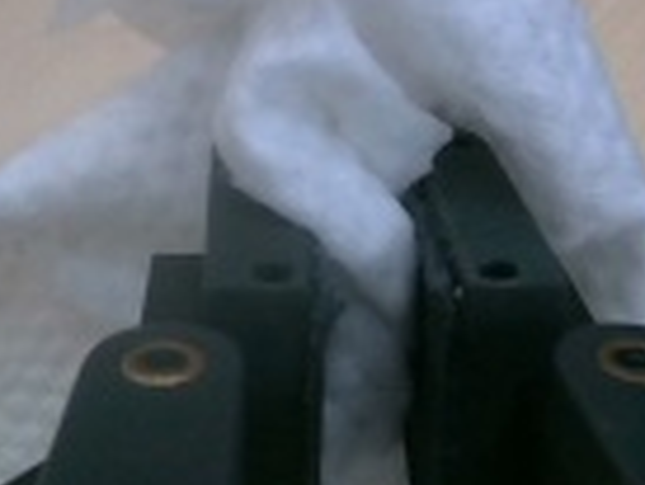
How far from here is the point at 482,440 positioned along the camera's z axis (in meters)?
0.080

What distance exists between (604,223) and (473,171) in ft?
0.042

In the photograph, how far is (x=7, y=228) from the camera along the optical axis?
96 mm

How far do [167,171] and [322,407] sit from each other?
0.089 ft

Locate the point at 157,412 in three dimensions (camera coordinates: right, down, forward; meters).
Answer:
(-0.011, 0.011, 0.065)

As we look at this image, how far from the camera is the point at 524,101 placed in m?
0.089

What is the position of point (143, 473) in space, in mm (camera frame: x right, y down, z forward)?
(-11, 13, 61)

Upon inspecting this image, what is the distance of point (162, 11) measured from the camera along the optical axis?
0.348 ft

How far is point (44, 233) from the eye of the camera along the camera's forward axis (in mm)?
97

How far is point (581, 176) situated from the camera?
0.299ft

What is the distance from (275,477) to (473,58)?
38 mm

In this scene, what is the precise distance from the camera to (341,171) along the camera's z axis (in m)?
0.088

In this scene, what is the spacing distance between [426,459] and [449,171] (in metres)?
0.024

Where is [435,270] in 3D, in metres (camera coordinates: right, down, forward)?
(0.009, 0.002, 0.082)

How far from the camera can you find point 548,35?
0.290 feet

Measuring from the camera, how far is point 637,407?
0.068 meters
